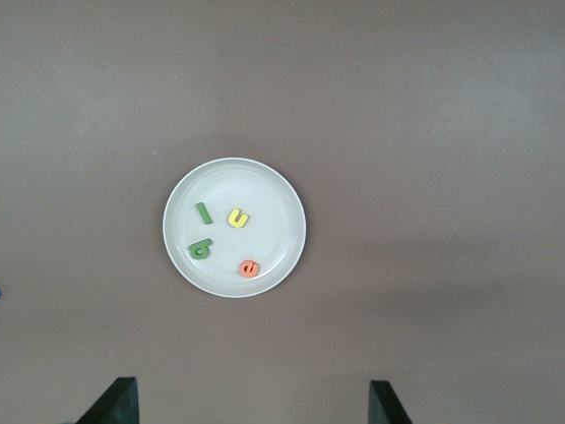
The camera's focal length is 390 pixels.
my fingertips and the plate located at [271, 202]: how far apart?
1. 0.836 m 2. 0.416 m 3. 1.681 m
2
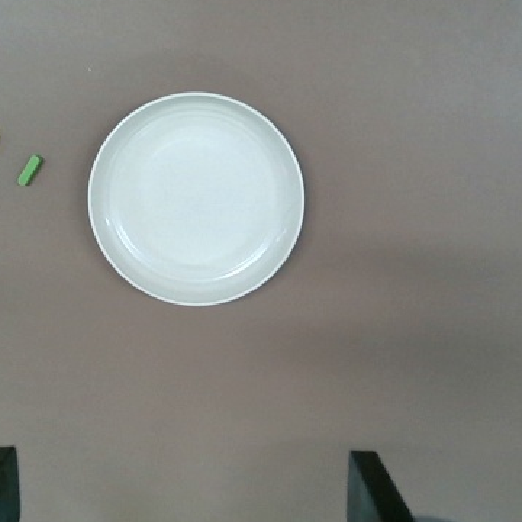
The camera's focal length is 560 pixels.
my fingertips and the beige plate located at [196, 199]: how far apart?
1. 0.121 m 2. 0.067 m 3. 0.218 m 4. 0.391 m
4
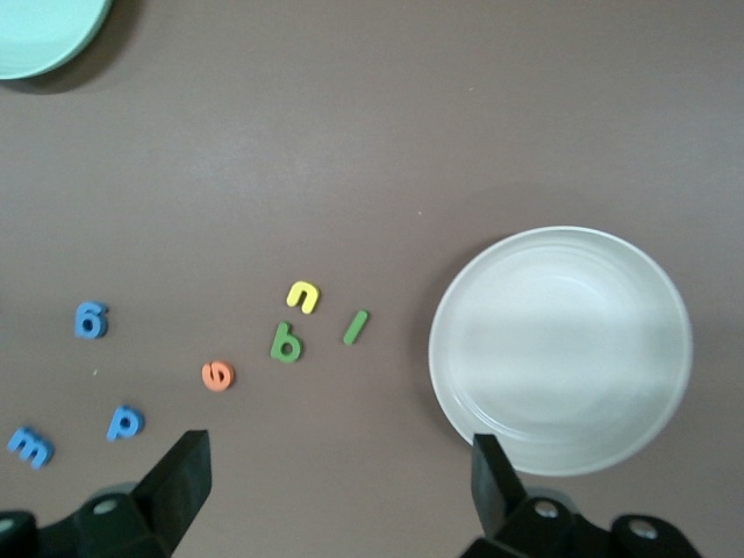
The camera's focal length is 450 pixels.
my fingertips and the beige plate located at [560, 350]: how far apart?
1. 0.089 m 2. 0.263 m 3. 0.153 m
2
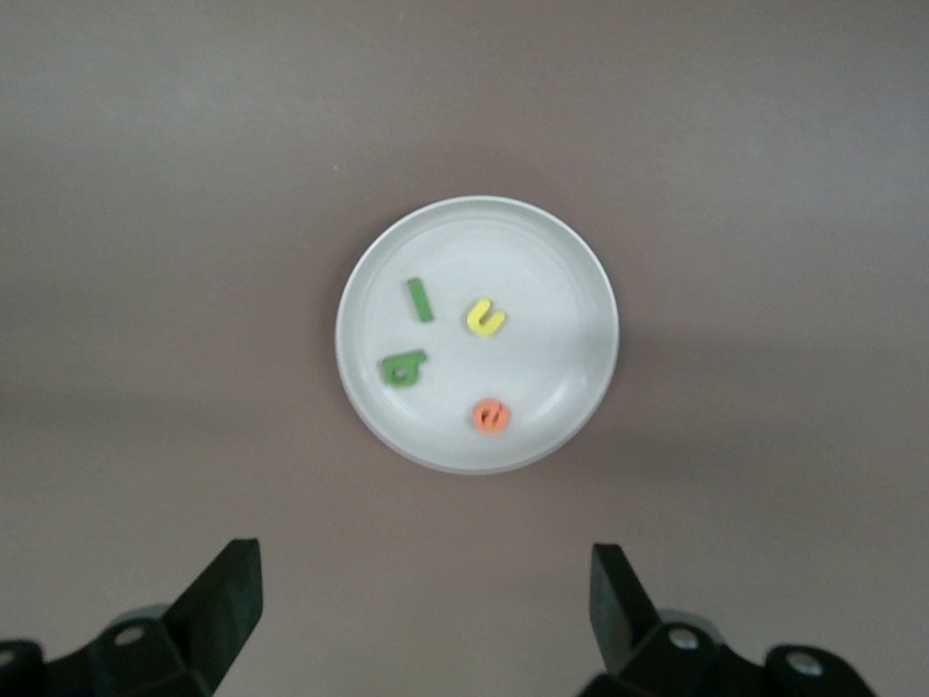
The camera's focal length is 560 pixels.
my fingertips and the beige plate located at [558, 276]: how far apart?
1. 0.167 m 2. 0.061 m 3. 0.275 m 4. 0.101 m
3
